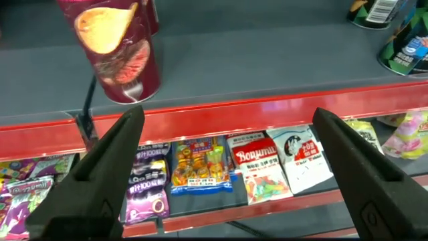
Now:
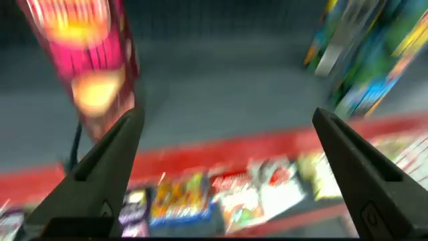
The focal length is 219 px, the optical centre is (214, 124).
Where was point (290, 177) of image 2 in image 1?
[320, 151]
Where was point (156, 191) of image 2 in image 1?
[176, 159]
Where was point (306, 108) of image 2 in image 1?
[351, 63]
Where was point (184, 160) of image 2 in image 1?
[204, 118]
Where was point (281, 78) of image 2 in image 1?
[319, 31]
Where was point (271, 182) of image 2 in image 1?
[299, 155]
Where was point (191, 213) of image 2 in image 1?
[213, 183]
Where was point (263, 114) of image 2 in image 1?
[297, 70]
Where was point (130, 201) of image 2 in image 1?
[152, 167]
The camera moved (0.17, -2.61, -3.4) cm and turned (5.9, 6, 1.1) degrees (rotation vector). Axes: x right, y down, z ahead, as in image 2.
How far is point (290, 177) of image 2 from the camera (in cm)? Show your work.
Match in image 1: (320, 151)
Lens distortion: small
With the camera's turn undone = (320, 151) rotated by (-5.9, -6, -1.1) degrees = (295, 171)
Disparity in y = 171 - 177 = -6 px, too small to triangulate
Depth by eye: about 68.9 cm
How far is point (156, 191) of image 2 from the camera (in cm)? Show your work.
Match in image 1: (176, 159)
Lens distortion: small
With the camera's turn undone = (176, 159) rotated by (-5.9, -6, -1.1) degrees = (152, 185)
Disparity in y = 185 - 191 = -6 px, too small to triangulate
Depth by eye: about 62.1 cm
